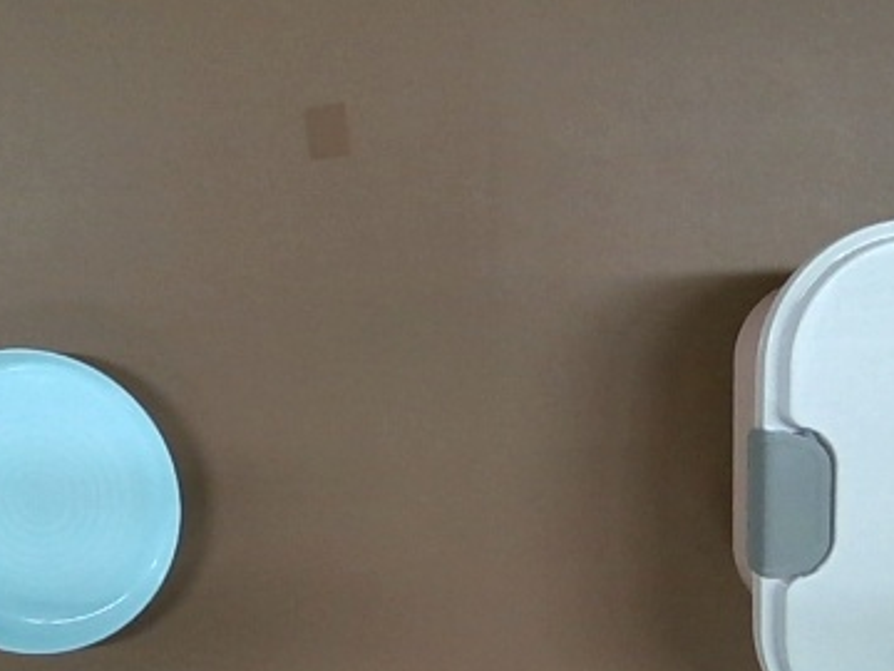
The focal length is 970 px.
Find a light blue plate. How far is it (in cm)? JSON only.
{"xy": [31, 495], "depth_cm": 58.4}
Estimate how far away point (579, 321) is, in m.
0.558
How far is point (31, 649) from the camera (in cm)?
58.1
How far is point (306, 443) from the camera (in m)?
0.576
